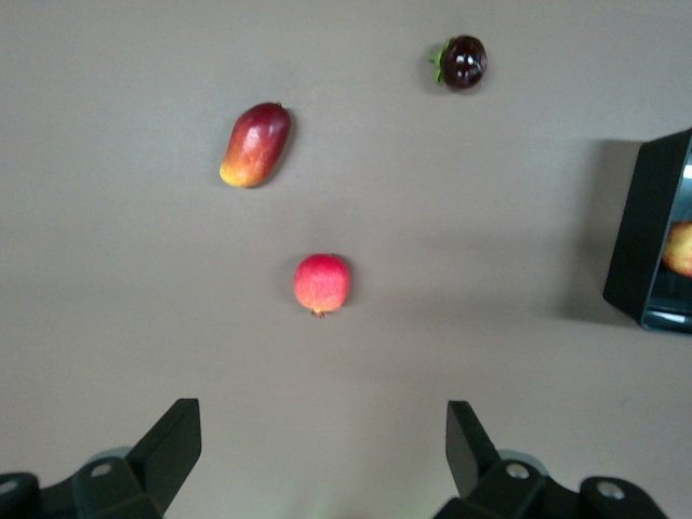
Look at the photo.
Query: I need the depth offset of the surface at (178, 245) relative to the box @ (649, 233), please.
[A] 31 cm
[B] 18 cm
[C] 11 cm
[D] 6 cm
Result: [C]
Query: quick q: the surface at (267, 79) farther from cam than the surface at (77, 442)?
[A] No
[B] Yes
Result: [A]
Query: Estimate the distance from the camera to the surface at (12, 324).
[A] 14 cm
[B] 65 cm
[C] 7 cm
[D] 30 cm
Result: [B]
Query: From this vantage point, how far off is the surface at (539, 409)?
[A] 96 cm
[B] 63 cm
[C] 41 cm
[D] 27 cm
Result: [B]
